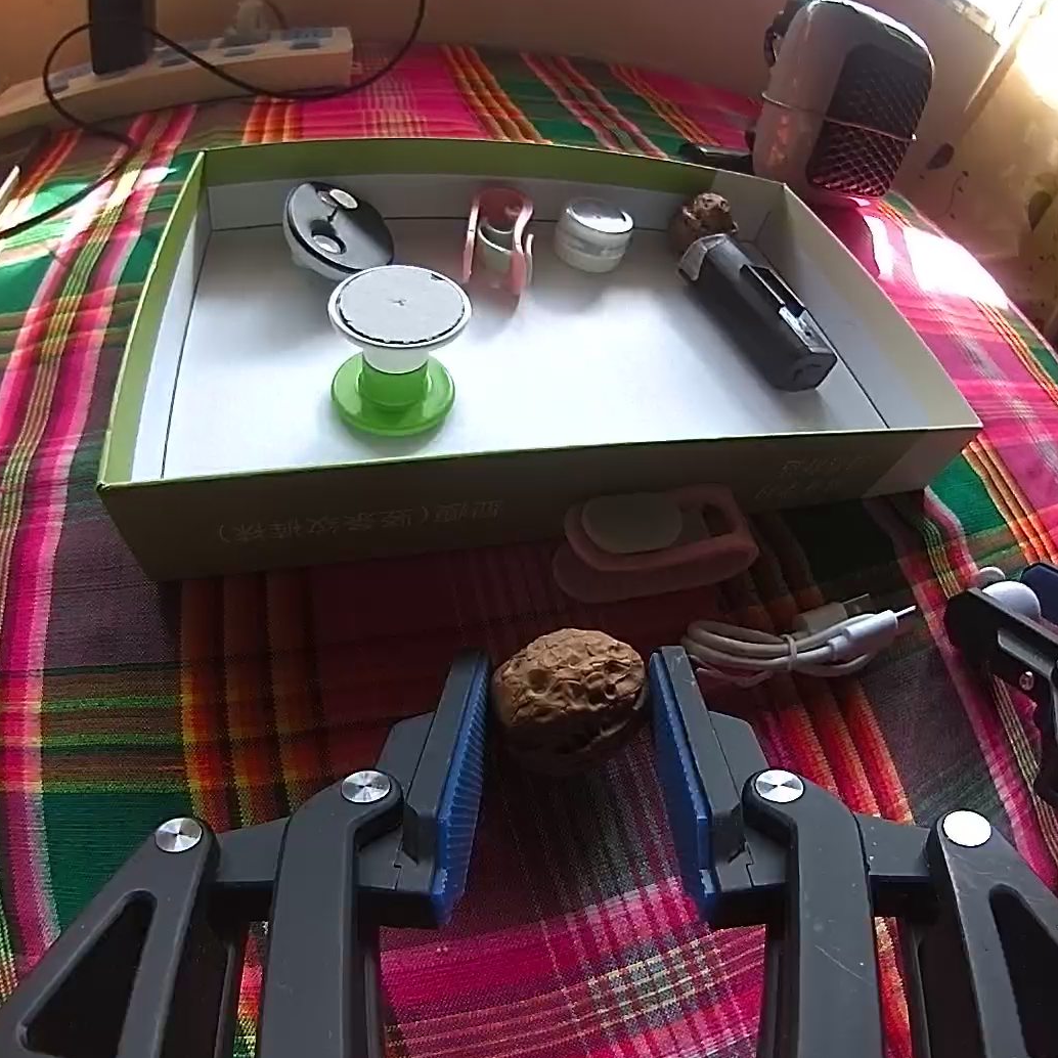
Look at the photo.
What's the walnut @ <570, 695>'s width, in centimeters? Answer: ~2.8 centimeters
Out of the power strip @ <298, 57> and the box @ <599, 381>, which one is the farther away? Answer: The power strip
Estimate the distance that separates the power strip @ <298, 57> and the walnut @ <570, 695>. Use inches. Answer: ~14.7 inches
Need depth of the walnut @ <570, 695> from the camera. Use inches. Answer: ~4.1 inches
